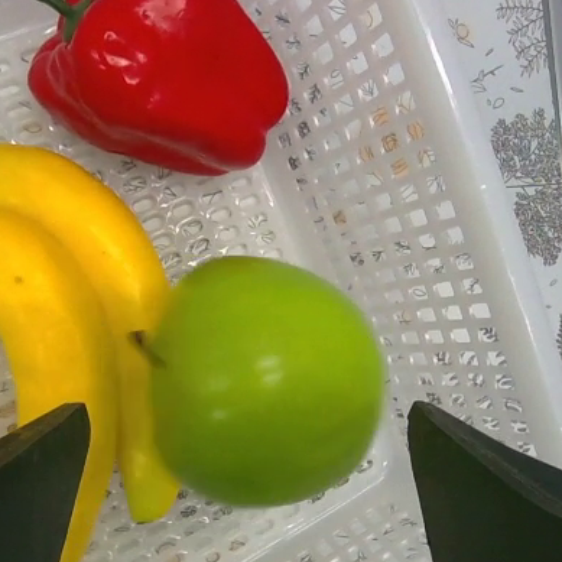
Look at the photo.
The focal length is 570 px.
A list of the two items meant to run from right to left was accidentally written left to right. Which item heads that mistaken list, the red plastic pepper at pixel <162, 77> or the yellow plastic banana?
=> The yellow plastic banana.
As seen from the camera, a string stretched from the gripper to the yellow plastic banana would run in which direction, left or right?
=> Left.
If a horizontal line sweeps up the photo from its bottom edge, which would it touch first, the yellow plastic banana or the green plastic apple?
=> The green plastic apple.
Swinging the camera left or right would put the red plastic pepper at pixel <162, 77> farther from the centre of view. Which is it?
=> Right.
